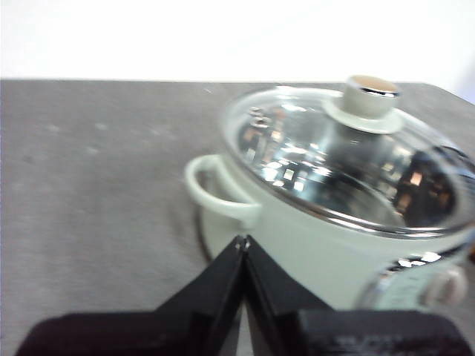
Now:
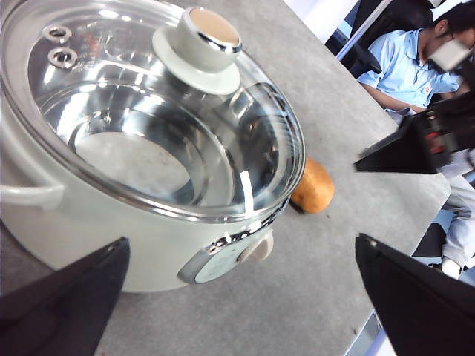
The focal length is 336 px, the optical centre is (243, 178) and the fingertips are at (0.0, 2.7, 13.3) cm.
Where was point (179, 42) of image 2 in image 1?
[345, 103]
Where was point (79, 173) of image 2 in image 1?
[274, 193]
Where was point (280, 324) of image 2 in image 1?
out of view
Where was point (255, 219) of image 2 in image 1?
[434, 242]
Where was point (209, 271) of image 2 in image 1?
[387, 301]
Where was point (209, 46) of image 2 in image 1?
[371, 94]
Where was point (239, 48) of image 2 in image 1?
[399, 94]
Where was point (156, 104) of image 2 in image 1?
[324, 175]
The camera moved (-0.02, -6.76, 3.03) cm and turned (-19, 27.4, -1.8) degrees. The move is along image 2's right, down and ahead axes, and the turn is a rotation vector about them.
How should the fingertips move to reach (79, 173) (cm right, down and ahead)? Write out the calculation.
Same point in image 1: (274, 193)
Lens distortion: small
Without the rotation = (274, 193) rotated by (19, -27.4, 1.8) degrees = (104, 71)
Shift in y = 71 - 173 = -102 px
Pixels from centre = 71 - 178 = -107 px
Depth = (focal length * move down - pixels from centre * move ahead) / shift = (336 * (-6.76) - (-107) * 3.03) / (-102) = (-2271.36 - (-324.21)) / (-102) = -1947.15 / (-102) = 19.1 cm
Right of the camera = (x - centre x) * depth / focal length = (79 - 243) * 19.1 / 336 = -9.3 cm
Down from the camera = (y - centre y) * depth / focal length = (173 - 178) * 19.1 / 336 = -0.3 cm
From the fingertips = (right, down, depth) - fingertips = (-9.3, -0.3, 19.1) - (0.0, 2.7, 13.3) = (-9.3, -3.0, 5.8) cm
Between the fingers? no
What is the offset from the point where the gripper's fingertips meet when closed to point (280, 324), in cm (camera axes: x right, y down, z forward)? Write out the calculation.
Same point in image 1: out of view, so can't triangulate
Depth: about 35.3 cm
Right of the camera = (x - centre x) * depth / focal length = (280 - 243) * 35.3 / 336 = 3.9 cm
Down from the camera = (y - centre y) * depth / focal length = (324 - 178) * 35.3 / 336 = 15.3 cm
From the fingertips = (right, down, depth) - fingertips = (3.9, 15.3, 35.3) - (0.0, 2.7, 13.3) = (3.9, 12.6, 22.0) cm
Between the fingers? no
